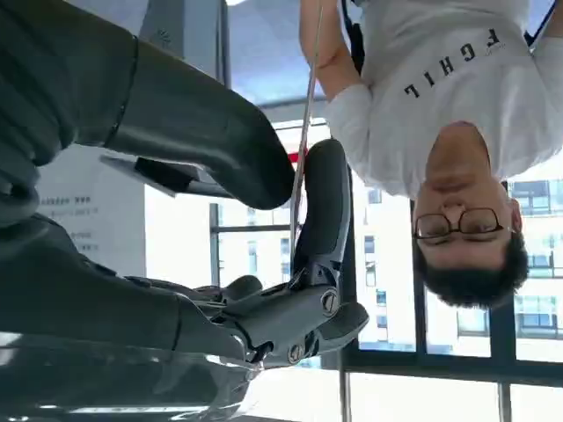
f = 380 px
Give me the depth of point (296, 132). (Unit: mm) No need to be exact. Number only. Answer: 3383
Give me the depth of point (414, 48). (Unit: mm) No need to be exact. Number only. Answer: 760
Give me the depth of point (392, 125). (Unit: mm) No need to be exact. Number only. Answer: 760
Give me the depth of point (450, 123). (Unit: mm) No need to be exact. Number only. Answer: 724
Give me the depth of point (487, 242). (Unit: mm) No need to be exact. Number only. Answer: 554
